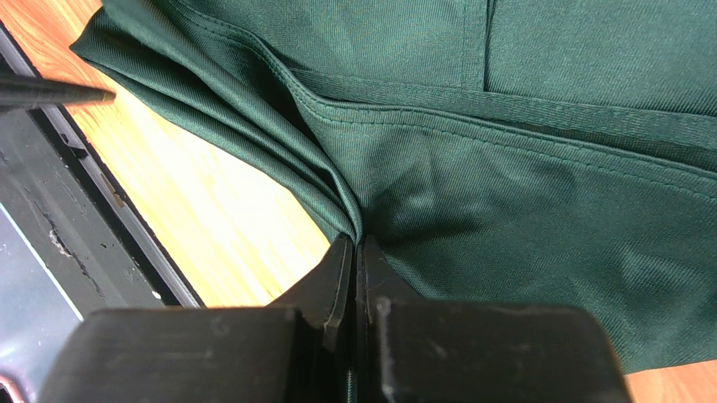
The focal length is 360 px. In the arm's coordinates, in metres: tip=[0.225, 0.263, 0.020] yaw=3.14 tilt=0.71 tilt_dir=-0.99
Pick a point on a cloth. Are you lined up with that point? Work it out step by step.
Cloth: pixel (482, 130)
Spot straight below the gripper: (360, 235)
Error right in the picture ~ 0.047 m
Error up in the picture ~ 0.047 m
Picture right, in the arm's axes = (cos(yaw), sin(yaw)) = (cos(3.14), sin(3.14)) = (-1.000, 0.002)
Picture up, in the arm's axes = (-sin(yaw), cos(yaw)) = (-0.002, -1.000)
Move = error right * picture right + error up * picture up = 0.047 * (-1.000, 0.002) + 0.047 * (-0.002, -1.000) = (-0.047, -0.047) m
Goal = tip + move = (0.225, 0.263) + (-0.047, -0.047) = (0.178, 0.216) m
Length of the move = sqrt((-0.047)**2 + (-0.047)**2) = 0.066 m
Lined up (within 0.02 m)? 0.066 >= 0.02, so no
